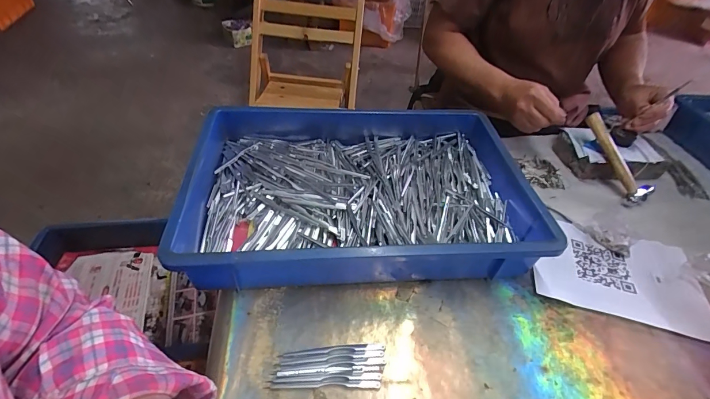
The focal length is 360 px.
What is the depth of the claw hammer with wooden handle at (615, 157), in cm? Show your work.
Endpoints: (585, 118), (645, 201)
True span ~ 16.6 cm
Apparent span = sqrt((645 - 585)**2 + (201 - 118)**2) = 102 px
Distance = focal length * true span / apparent span = 360 * 16.6 / 102 = 58.6 cm
